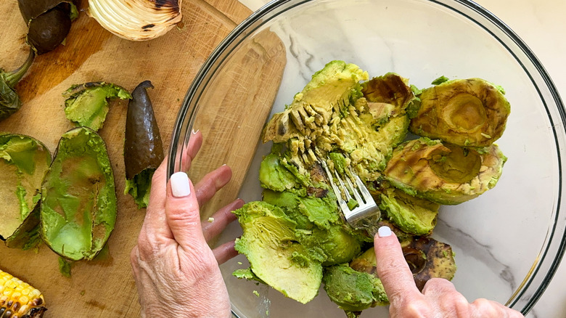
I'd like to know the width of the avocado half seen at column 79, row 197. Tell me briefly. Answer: Just about 5.9 centimeters.
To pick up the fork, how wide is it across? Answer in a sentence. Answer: I'd put it at 2.5 centimeters.
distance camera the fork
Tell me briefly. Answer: Close to 46.6 centimeters.
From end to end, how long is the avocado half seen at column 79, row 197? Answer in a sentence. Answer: My estimate is 10.5 centimeters.
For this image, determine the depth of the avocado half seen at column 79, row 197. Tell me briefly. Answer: About 51.4 centimeters from the camera.
